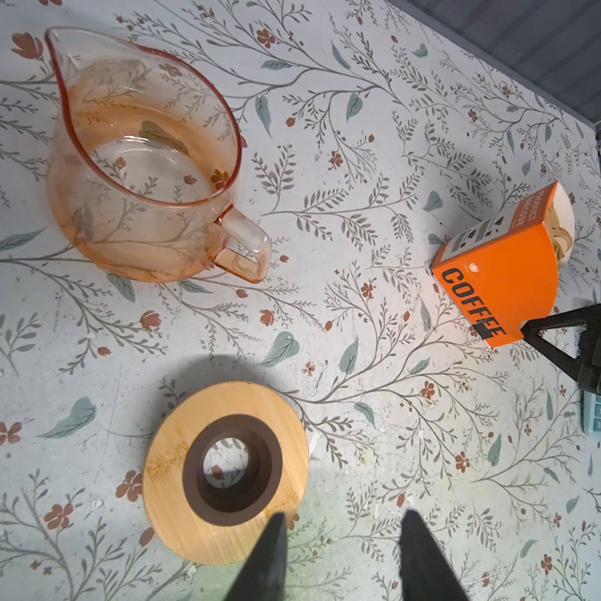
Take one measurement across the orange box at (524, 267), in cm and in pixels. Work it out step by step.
Real size ≈ 9.1 cm
Edge pixels: (489, 218), (552, 307)
Apparent size = √((552 - 489)² + (307 - 218)²) = 109 px
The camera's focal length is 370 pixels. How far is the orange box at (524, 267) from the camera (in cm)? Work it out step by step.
Depth = focal length · real size / apparent size = 370 · 9.1 / 109 = 30.9 cm
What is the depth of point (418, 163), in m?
0.382
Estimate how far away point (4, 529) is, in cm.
18.7
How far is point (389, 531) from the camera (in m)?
0.302
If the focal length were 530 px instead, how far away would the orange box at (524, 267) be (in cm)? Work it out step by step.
Depth = focal length · real size / apparent size = 530 · 9.1 / 109 = 44.2 cm
